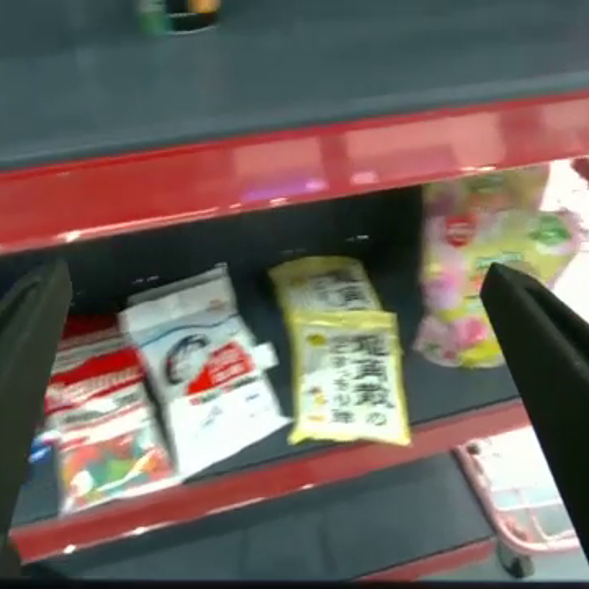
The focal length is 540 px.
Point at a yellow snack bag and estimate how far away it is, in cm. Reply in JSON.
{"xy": [347, 368], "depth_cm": 64.7}
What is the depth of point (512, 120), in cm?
31.2
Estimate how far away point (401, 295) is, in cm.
75.3
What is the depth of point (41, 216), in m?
0.273
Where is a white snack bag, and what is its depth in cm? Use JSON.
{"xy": [200, 368], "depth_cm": 62.2}
